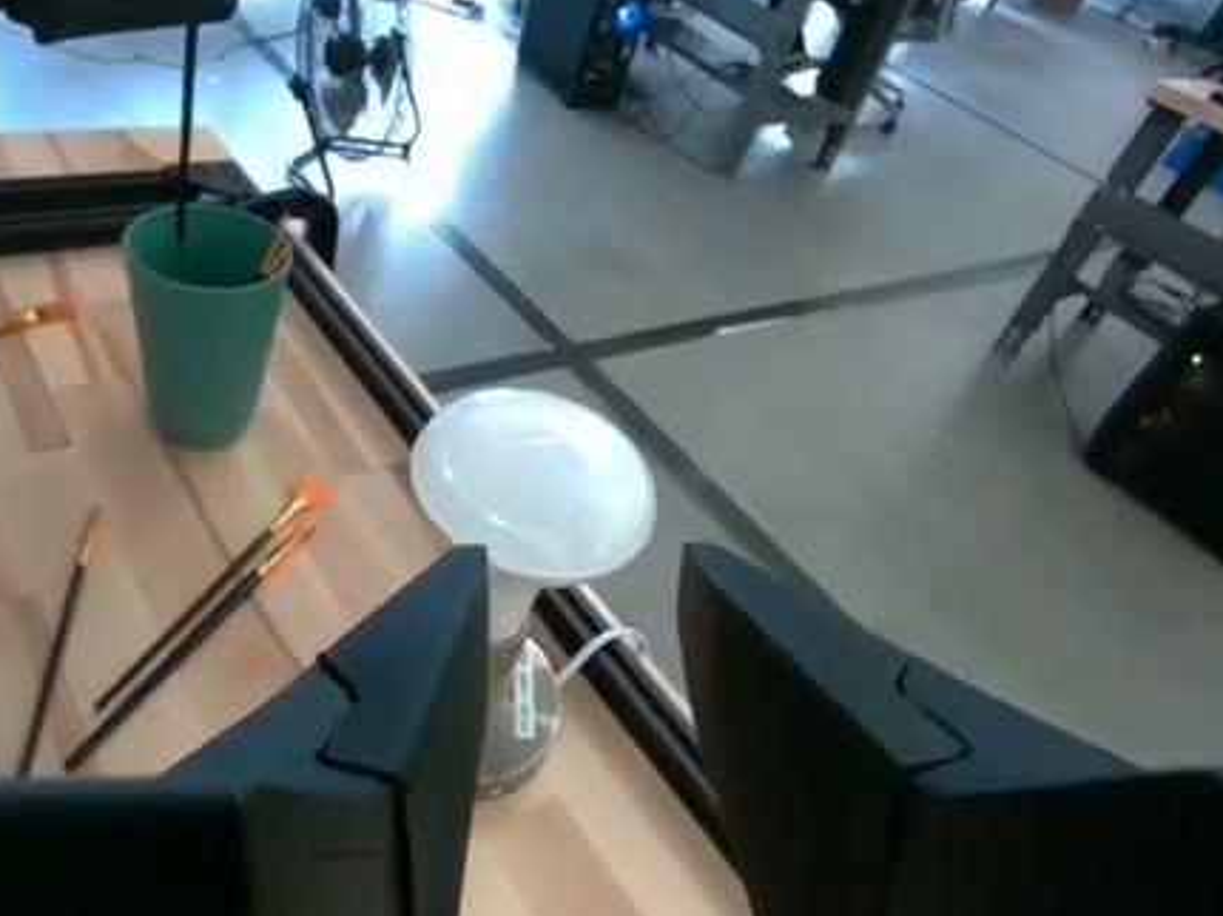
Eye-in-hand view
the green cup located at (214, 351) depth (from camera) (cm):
49
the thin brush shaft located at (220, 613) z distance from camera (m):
0.46
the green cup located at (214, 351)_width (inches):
3
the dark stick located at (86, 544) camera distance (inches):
19
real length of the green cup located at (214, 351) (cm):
14
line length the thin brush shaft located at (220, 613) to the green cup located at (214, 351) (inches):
5
